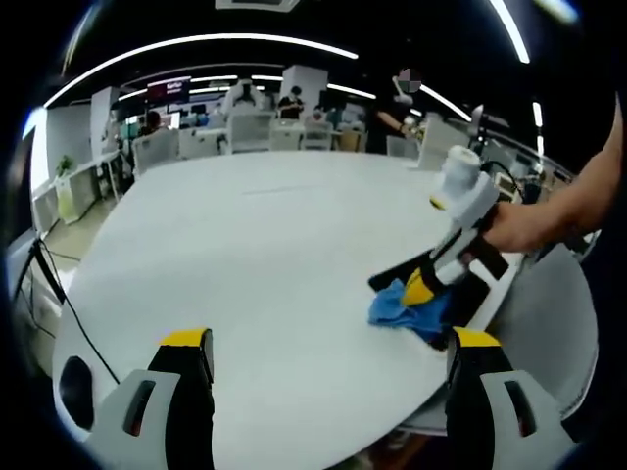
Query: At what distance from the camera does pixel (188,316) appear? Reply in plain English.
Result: 22.0 cm from the camera.
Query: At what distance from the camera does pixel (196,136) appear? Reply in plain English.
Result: 235.4 cm from the camera.
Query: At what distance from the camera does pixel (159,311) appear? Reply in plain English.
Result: 21.1 cm from the camera.
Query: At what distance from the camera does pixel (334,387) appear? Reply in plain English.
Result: 17.8 cm from the camera.
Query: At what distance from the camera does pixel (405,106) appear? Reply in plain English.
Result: 149.6 cm from the camera.
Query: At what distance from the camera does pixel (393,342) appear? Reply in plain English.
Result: 22.9 cm from the camera.
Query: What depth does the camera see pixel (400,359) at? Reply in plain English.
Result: Its depth is about 20.8 cm.
